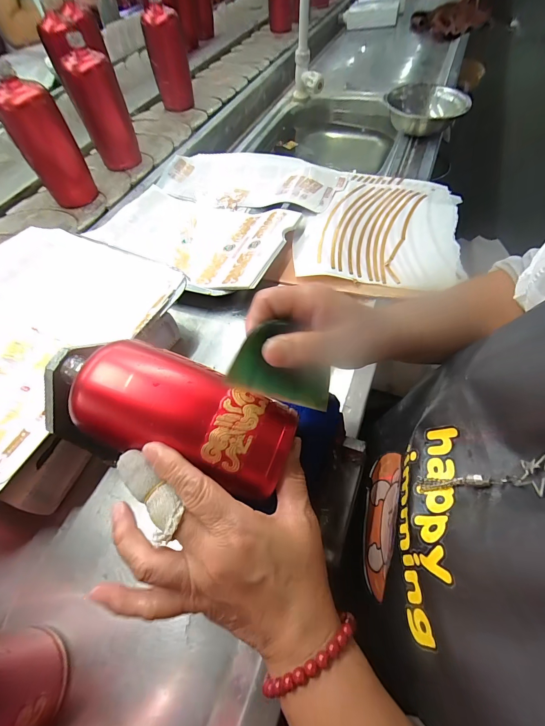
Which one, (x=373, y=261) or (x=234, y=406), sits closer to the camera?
(x=234, y=406)

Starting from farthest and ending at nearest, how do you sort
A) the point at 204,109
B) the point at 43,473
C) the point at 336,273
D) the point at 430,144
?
1. the point at 204,109
2. the point at 430,144
3. the point at 336,273
4. the point at 43,473

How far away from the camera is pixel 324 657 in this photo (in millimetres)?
180

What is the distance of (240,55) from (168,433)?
4.632ft

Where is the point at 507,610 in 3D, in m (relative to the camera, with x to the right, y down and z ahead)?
(0.103, 0.109, 0.141)

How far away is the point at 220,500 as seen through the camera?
19.6 centimetres

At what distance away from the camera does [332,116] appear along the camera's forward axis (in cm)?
88.2

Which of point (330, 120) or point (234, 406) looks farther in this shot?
point (330, 120)

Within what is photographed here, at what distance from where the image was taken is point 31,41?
47.26 inches

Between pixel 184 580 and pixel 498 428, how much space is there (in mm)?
206

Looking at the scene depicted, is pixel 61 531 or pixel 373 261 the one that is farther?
pixel 373 261

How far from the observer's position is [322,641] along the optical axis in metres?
0.187

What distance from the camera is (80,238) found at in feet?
1.529

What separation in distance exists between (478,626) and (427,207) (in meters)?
0.541

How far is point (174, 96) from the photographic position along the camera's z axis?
809mm

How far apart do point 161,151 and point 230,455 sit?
756mm

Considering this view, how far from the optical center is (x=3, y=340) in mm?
387

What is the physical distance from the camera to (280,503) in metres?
0.221

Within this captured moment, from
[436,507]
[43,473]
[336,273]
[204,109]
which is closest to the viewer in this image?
[436,507]

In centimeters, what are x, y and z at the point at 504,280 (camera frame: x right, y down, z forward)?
(21.9, -7.8, 30.2)

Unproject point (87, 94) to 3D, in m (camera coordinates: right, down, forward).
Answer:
(-0.326, -0.472, 0.562)

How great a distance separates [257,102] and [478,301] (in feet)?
3.058

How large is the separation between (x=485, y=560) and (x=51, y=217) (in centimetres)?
73.1
